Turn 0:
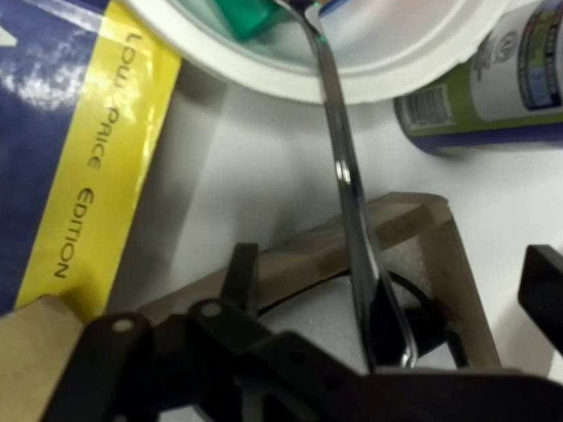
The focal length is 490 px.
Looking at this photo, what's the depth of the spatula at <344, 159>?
143 mm
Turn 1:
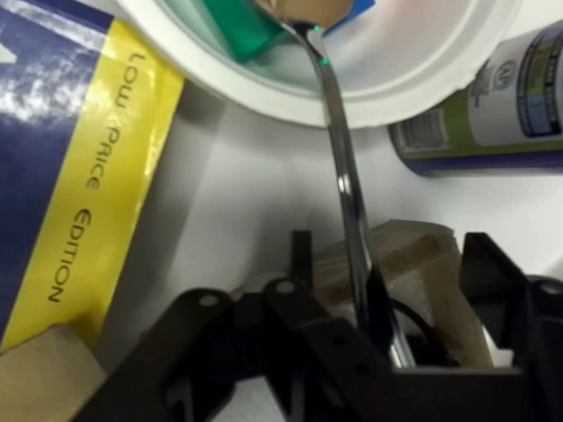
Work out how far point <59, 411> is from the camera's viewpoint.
128 mm
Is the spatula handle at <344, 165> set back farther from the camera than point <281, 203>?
No
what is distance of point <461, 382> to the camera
93 mm
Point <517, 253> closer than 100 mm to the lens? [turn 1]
No
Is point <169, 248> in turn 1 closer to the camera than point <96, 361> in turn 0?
No
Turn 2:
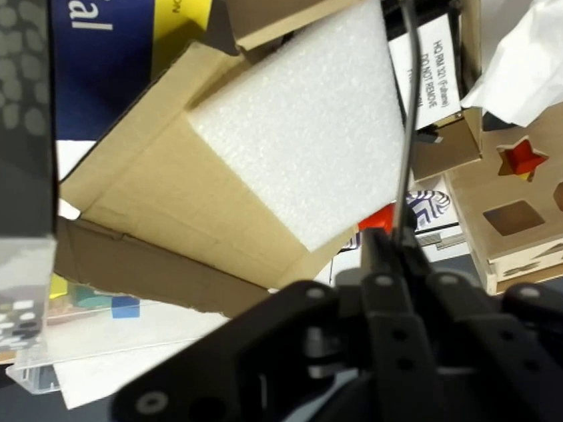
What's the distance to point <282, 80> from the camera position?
249 mm
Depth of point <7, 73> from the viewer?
119 mm
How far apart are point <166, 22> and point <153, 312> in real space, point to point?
375 mm
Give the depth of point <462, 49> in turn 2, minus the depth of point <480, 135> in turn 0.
132 mm
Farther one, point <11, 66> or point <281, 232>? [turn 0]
Point <281, 232>
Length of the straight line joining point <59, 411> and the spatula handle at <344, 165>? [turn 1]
100 mm
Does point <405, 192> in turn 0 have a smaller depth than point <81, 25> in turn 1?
No
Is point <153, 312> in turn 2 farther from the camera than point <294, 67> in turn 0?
Yes
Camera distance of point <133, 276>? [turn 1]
188 mm
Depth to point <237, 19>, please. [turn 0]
169 mm
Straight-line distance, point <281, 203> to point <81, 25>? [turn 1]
100 mm
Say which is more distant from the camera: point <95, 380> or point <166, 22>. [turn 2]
Point <95, 380>
